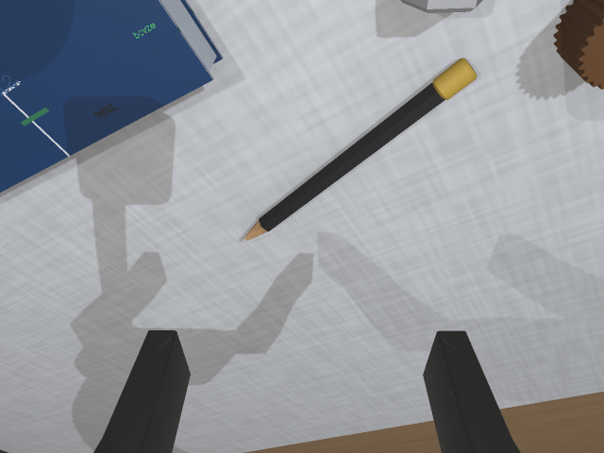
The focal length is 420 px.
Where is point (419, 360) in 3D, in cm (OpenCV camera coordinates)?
(9.1, 10.3, 32.2)

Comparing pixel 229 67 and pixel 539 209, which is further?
pixel 539 209

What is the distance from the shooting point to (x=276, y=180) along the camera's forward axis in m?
0.207

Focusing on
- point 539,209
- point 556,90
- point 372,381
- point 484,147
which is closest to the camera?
point 556,90

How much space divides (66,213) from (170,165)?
7.4cm

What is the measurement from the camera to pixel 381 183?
205 mm

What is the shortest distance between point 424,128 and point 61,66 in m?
0.145

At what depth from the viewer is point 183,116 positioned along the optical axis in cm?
18.4

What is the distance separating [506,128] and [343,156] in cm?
7.1

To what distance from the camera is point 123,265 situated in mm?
259

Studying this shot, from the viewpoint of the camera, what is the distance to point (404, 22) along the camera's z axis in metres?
0.153

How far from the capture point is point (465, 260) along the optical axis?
24.0cm

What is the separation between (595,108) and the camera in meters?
0.172

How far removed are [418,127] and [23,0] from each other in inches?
6.00

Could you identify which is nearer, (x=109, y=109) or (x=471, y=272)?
(x=109, y=109)

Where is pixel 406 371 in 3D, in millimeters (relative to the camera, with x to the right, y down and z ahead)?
(84, 117, 335)

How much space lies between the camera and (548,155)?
0.189 meters
